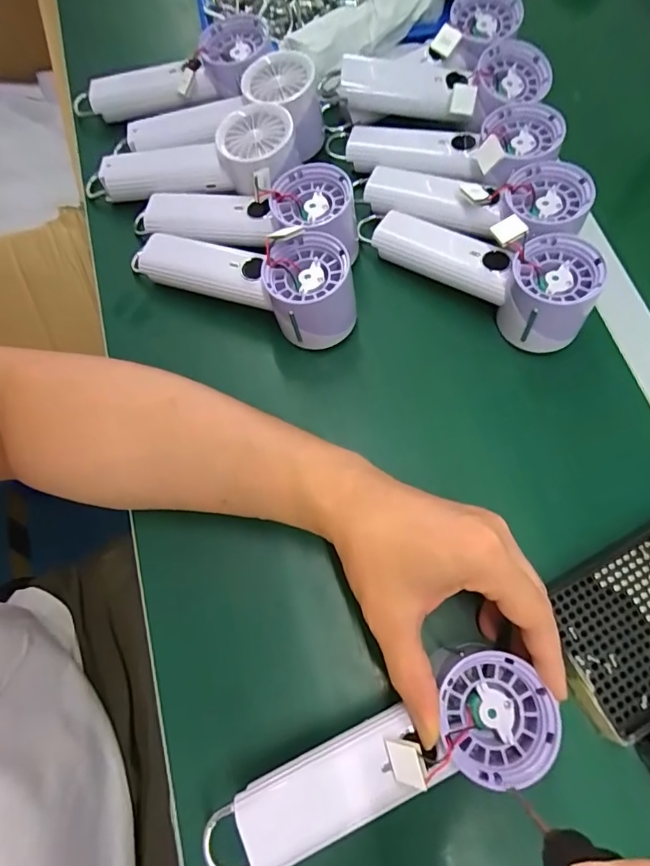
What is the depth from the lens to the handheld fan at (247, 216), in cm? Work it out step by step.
Edge pixels: (138, 215), (359, 247)
Actual size across the line of sight ≈ 17.9 cm
Apparent size = sqrt((359 - 138)^2 + (247 - 215)^2) = 223 px
Focal length ≈ 480 px
Distance from the camera = focal length * actual size / apparent size = 480 * 17.9 / 223 = 38.5 cm
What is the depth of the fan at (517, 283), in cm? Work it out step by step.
Edge pixels: (387, 213), (574, 339)
Actual size across the line of sight ≈ 17.7 cm
Apparent size = sqrt((574 - 387)^2 + (339 - 213)^2) = 225 px
Distance from the camera = focal length * actual size / apparent size = 480 * 17.7 / 225 = 37.8 cm
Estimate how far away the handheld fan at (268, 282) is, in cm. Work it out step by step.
Edge pixels: (152, 233), (356, 324)
Actual size across the line of sight ≈ 17.4 cm
Apparent size = sqrt((356 - 152)^2 + (324 - 233)^2) = 223 px
Distance from the camera = focal length * actual size / apparent size = 480 * 17.4 / 223 = 37.5 cm
